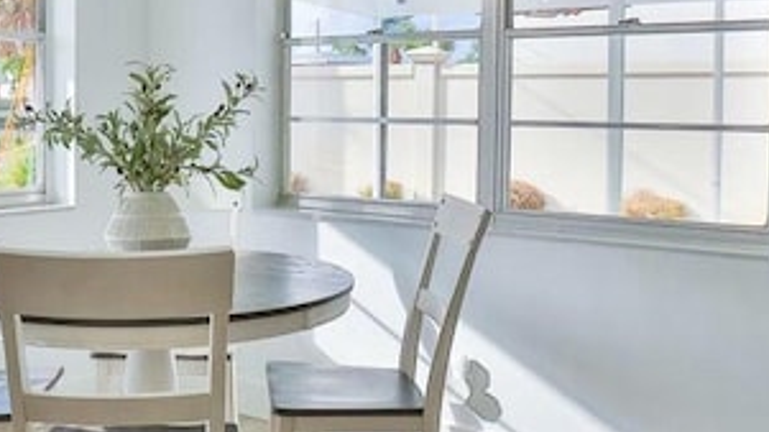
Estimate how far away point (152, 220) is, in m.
2.586
